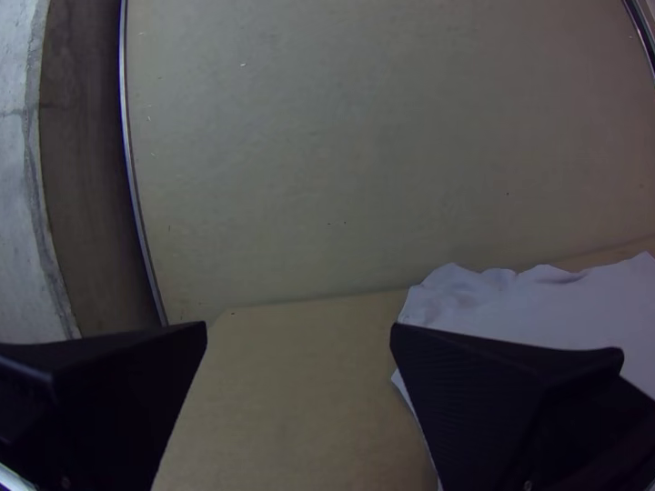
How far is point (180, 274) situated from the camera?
599 mm

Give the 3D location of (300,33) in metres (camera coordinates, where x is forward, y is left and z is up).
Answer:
(0.495, 0.041, 0.403)

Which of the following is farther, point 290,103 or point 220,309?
point 220,309

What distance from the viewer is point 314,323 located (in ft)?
1.418

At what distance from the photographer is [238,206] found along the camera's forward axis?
567 millimetres

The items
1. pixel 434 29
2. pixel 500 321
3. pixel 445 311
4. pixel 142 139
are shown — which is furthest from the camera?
pixel 142 139

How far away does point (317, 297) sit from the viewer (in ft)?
1.965

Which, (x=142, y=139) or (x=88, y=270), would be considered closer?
(x=88, y=270)

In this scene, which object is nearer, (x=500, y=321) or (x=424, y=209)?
(x=500, y=321)

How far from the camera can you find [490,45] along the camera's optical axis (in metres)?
0.482

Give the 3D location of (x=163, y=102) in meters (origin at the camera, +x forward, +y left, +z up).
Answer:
(0.525, 0.325, 0.294)

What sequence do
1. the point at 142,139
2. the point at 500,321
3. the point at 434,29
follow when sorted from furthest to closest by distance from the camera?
1. the point at 142,139
2. the point at 434,29
3. the point at 500,321

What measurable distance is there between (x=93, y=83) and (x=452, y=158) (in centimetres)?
74.7

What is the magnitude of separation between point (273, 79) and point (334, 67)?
11.4 centimetres

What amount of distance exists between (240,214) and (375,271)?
0.273 meters

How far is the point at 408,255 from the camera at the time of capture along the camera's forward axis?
57.6 cm

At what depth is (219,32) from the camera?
1.618ft

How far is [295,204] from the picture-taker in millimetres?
564

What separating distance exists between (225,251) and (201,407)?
361 mm

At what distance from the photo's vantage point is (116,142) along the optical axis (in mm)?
550

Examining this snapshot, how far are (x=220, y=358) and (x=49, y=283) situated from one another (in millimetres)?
349

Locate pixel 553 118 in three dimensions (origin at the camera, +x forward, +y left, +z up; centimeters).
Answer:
(50.3, -49.1, 26.9)

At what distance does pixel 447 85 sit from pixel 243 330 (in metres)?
0.557
